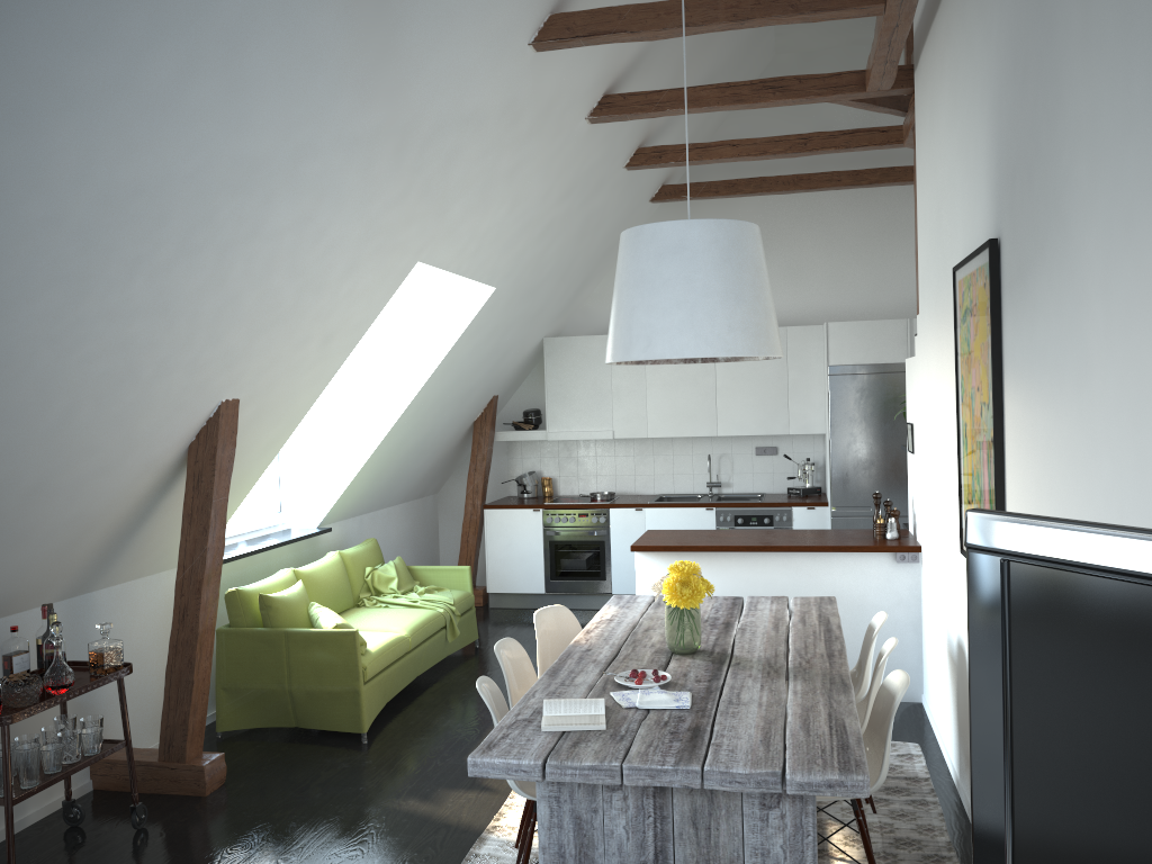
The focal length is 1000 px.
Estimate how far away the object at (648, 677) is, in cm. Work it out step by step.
Edges: (626, 677), (670, 677)
Actual size ≈ 15.9 cm
Size in pixels = 670 - 626 = 44 px
Distance from the camera = focal length * actual size / size in pixels = 1000 * 15.9 / 44 = 361.4 cm
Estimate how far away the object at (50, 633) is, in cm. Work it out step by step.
Edges: (48, 603), (48, 667)
Actual size ≈ 26.5 cm
Size in pixels = 667 - 603 = 64 px
Distance from the camera = focal length * actual size / size in pixels = 1000 * 26.5 / 64 = 414.1 cm
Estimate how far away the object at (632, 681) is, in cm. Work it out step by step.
Edges: (613, 677), (654, 676)
Actual size ≈ 14.7 cm
Size in pixels = sqrt((654 - 613)^2 + (677 - 676)^2) = 41 px
Distance from the camera = focal length * actual size / size in pixels = 1000 * 14.7 / 41 = 358.5 cm
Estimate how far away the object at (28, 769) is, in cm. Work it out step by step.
Edges: (24, 741), (33, 787)
Actual size ≈ 18.0 cm
Size in pixels = sqrt((33 - 24)^2 + (787 - 741)^2) = 47 px
Distance from the camera = focal length * actual size / size in pixels = 1000 * 18.0 / 47 = 383.0 cm
